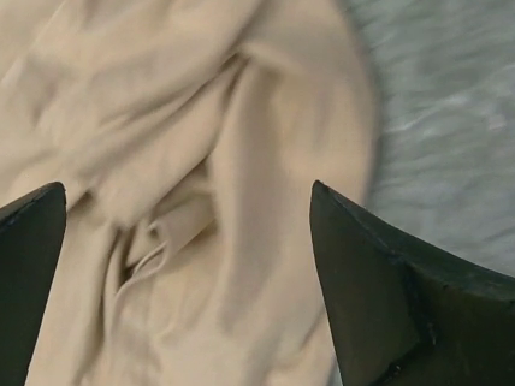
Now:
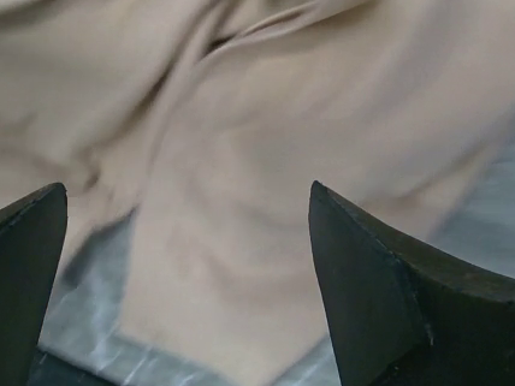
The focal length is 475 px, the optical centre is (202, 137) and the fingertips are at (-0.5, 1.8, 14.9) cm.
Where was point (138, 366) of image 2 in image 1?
out of view
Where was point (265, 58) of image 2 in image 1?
[159, 278]
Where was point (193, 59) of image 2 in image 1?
[112, 293]
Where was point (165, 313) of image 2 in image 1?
out of view
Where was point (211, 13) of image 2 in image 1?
[113, 256]
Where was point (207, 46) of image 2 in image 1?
[120, 277]
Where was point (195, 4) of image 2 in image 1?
[100, 254]
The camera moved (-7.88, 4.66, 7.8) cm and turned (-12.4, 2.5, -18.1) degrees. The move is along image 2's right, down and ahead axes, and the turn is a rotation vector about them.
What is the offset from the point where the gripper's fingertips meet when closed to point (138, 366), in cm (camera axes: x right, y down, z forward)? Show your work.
In image 1: out of view, so can't triangulate
Depth by eye: about 27.7 cm
Right of the camera = (x - centre x) * depth / focal length = (138 - 202) * 27.7 / 475 = -3.7 cm
Down from the camera = (y - centre y) * depth / focal length = (366 - 137) * 27.7 / 475 = 13.4 cm
Offset = (right, down, depth) - fingertips = (-3.7, 13.4, 27.7) - (-0.5, 1.8, 14.9) = (-3.2, 11.6, 12.8) cm
Between the fingers? no
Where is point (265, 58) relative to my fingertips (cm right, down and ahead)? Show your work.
In image 1: (159, 278)
Lens distortion: small
Corrected for the turn = (159, 278) rotated by (12.4, -2.5, 18.1) degrees = (115, 151)
Disparity in x = 115 - 265 = -150 px
Pixels from centre = 115 - 202 = -87 px
Depth = (focal length * move right - pixels from centre * move ahead) / disparity = (475 * (-7.88) - (-87) * 7.8) / (-150) = (-3743 - (-678.6)) / (-150) = -3064.4 / (-150) = 20.4 cm
Right of the camera = (x - centre x) * depth / focal length = (265 - 202) * 20.4 / 475 = 2.7 cm
Down from the camera = (y - centre y) * depth / focal length = (58 - 137) * 20.4 / 475 = -3.4 cm
Offset = (right, down, depth) - fingertips = (2.7, -3.4, 20.4) - (-0.5, 1.8, 14.9) = (3.2, -5.2, 5.5) cm
Between the fingers? no
